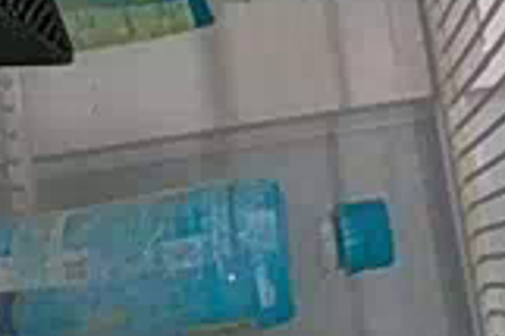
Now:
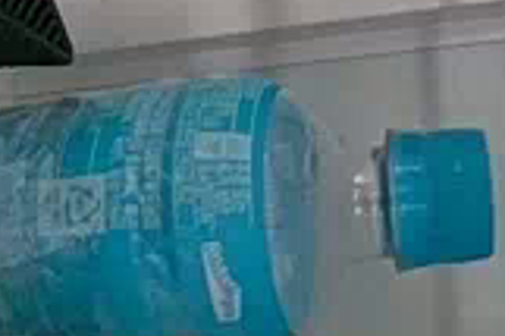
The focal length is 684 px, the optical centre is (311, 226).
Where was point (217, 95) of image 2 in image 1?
[251, 191]
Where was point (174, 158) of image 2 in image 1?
[237, 226]
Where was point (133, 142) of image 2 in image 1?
[212, 219]
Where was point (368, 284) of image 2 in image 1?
[306, 299]
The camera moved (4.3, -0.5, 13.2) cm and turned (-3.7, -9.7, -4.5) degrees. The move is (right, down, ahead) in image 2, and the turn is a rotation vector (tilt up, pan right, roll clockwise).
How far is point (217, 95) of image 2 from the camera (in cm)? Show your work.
In image 1: (251, 191)
Lens distortion: small
With the camera's turn undone = (251, 191) rotated by (3.7, 9.7, 4.5) degrees = (372, 146)
Disparity in x = 372 - 217 = 155 px
Pixels from centre = 372 - 311 = 61 px
Depth = (focal length × move right - pixels from centre × move ahead) / disparity = (684 × 4.3 - 61 × 13.2) / 155 = (2941.2 - 805.2) / 155 = 2136 / 155 = 13.8 cm
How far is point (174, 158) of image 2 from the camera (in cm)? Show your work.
In image 1: (237, 226)
Lens distortion: small
With the camera's turn undone = (237, 226) rotated by (3.7, 9.7, 4.5) degrees = (355, 181)
Disparity in x = 355 - 174 = 181 px
Pixels from centre = 355 - 311 = 44 px
Depth = (focal length × move right - pixels from centre × move ahead) / disparity = (684 × 4.3 - 44 × 13.2) / 181 = (2941.2 - 580.8) / 181 = 2360.4 / 181 = 13.0 cm
